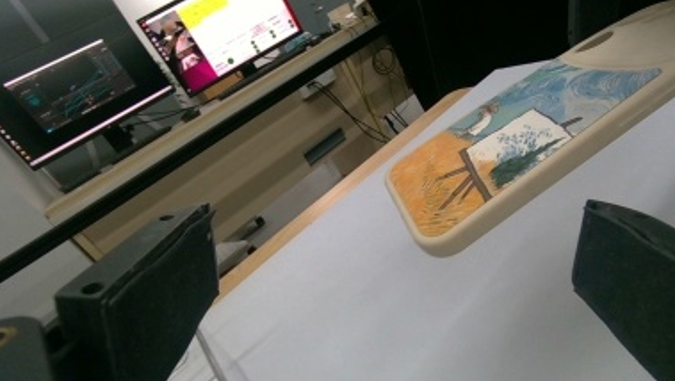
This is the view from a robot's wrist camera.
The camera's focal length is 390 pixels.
The depth of pixel x=271, y=61 minus the depth of pixel x=615, y=196 comes out to 154.6 cm.
The depth of pixel x=32, y=98 minus the depth of the phone case near x=519, y=148 comes out to 129.8 cm.
The depth of pixel x=371, y=104 minus the depth of pixel x=228, y=276 comes out to 121.3 cm.
The depth of pixel x=583, y=365 minus the depth of pixel x=198, y=301 comes out to 10.0 cm.
Straight-line distance, the phone case near x=519, y=148 to pixel x=271, y=61: 178.9 cm.
